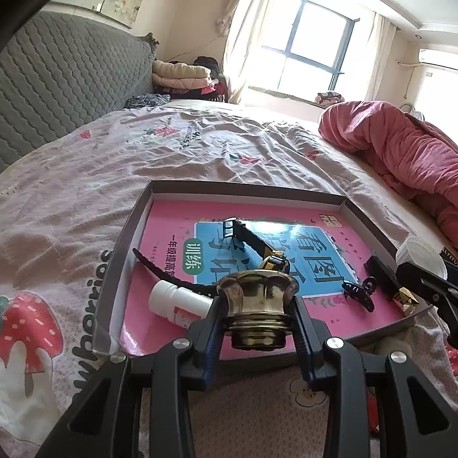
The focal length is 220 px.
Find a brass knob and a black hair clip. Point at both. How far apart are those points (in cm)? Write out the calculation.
Brass knob: pixel (258, 322), depth ≈ 9.1 cm
Black hair clip: pixel (358, 291), depth ≈ 19.5 cm
Difference in the image plane ≈ 9.8 cm
Depth difference = 19.5 - 9.1 = 10.4 cm
Distance = √(difference in the image plane² + depth difference²) = √(9.8² + 10.4²) = 14.3 cm
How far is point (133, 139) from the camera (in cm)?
42.5
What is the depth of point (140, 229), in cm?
20.4
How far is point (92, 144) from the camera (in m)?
0.362
